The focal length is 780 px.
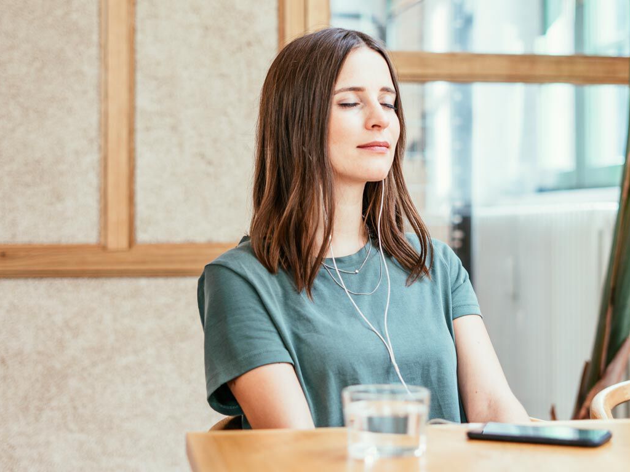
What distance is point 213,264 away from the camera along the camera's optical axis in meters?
1.35

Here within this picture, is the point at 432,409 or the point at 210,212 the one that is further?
the point at 210,212

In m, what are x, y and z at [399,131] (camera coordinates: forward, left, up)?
(1.49, -0.16, 0.20)

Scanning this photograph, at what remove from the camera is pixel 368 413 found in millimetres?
757

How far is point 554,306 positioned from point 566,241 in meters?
0.23

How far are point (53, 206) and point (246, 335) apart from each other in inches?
49.8

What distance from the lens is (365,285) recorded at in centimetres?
140

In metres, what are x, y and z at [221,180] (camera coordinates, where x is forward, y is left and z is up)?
(2.39, 0.29, 0.17)

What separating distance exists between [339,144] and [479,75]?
4.57 ft

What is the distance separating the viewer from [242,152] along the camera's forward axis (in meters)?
2.41

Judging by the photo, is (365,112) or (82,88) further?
(82,88)

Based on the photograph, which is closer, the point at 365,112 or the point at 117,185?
the point at 365,112

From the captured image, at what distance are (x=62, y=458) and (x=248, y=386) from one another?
1.31 metres

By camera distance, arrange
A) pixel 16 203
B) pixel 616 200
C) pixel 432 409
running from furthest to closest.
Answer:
pixel 616 200 → pixel 16 203 → pixel 432 409

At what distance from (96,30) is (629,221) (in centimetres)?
166

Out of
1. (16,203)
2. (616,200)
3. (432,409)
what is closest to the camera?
(432,409)

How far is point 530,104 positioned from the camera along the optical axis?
269 cm

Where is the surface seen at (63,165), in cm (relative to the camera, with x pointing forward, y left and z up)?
(229, 75, 21)

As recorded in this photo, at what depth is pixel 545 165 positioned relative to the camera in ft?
8.88

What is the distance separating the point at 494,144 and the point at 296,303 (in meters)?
1.56

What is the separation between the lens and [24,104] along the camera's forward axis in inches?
89.5

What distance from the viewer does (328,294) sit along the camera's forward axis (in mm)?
1362

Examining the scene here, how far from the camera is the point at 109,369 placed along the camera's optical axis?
2305 millimetres
